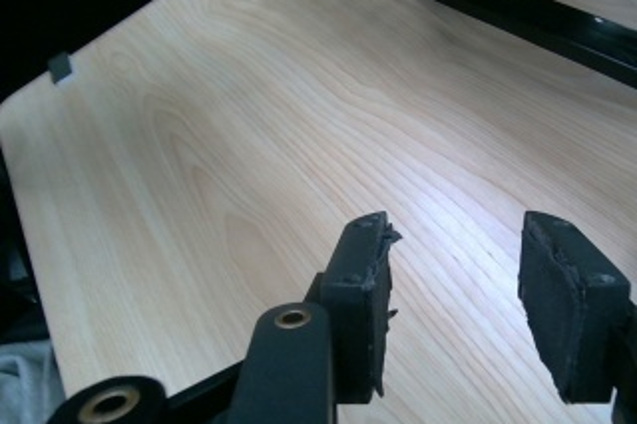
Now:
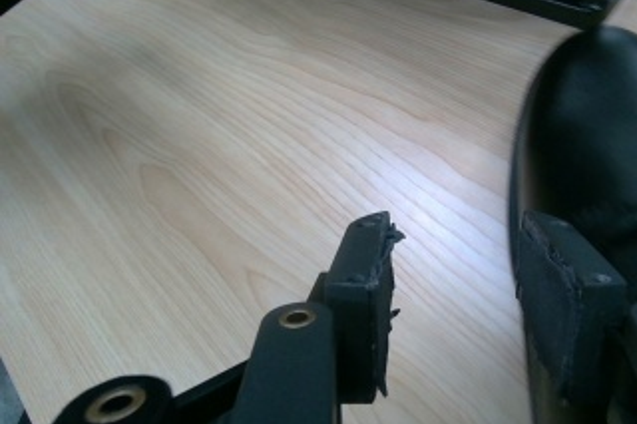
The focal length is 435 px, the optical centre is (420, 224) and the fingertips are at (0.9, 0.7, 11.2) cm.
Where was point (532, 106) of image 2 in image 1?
out of view
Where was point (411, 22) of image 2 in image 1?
[533, 97]
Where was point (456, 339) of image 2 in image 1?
out of view
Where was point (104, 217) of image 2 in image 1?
[185, 268]
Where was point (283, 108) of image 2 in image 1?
[383, 176]
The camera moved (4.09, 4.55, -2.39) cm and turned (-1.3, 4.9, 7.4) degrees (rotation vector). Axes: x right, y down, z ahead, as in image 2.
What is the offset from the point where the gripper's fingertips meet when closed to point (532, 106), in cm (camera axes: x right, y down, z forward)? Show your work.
Match in image 1: out of view, so can't triangulate
Estimated depth: about 20.2 cm
Right of the camera = (x - centre x) * depth / focal length = (532 - 420) * 20.2 / 435 = 5.2 cm
Down from the camera = (y - centre y) * depth / focal length = (106 - 224) * 20.2 / 435 = -5.5 cm
From the fingertips = (right, down, depth) - fingertips = (5.2, -5.5, 20.2) - (0.9, 0.7, 11.2) = (4.3, -6.2, 9.0) cm
Between the fingers? no
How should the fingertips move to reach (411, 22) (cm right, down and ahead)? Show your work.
Match in image 1: (533, 97)
Lens distortion: small
Without the rotation = (533, 97) rotated by (1.3, -4.9, -7.4) degrees = (477, 77)
Shift in x = 477 - 411 = 66 px
Pixels from centre = 477 - 420 = 57 px
Depth = (focal length * move right - pixels from centre * move ahead) / shift = (435 * 4.09 - 57 * (-2.39)) / 66 = (1779.15 - (-136.23)) / 66 = 1915.38 / 66 = 29.0 cm
Right of the camera = (x - centre x) * depth / focal length = (411 - 420) * 29.0 / 435 = -0.6 cm
Down from the camera = (y - centre y) * depth / focal length = (22 - 224) * 29.0 / 435 = -13.5 cm
From the fingertips = (right, down, depth) - fingertips = (-0.6, -13.5, 29.0) - (0.9, 0.7, 11.2) = (-1.5, -14.2, 17.8) cm
Between the fingers? no
